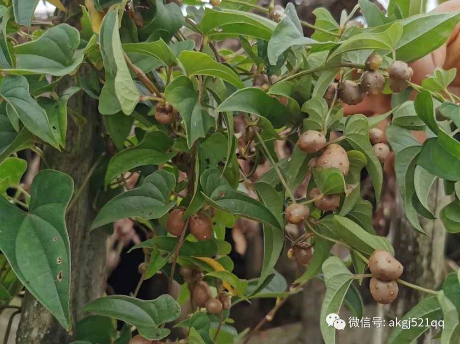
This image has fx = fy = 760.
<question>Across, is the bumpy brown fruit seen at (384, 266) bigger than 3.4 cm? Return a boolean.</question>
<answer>false</answer>
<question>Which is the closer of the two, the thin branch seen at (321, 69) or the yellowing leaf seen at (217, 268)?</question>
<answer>thin branch</answer>
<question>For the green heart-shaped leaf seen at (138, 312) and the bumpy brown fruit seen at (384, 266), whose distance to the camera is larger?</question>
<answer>green heart-shaped leaf</answer>
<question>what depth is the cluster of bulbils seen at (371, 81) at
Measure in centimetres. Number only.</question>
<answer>38.5</answer>
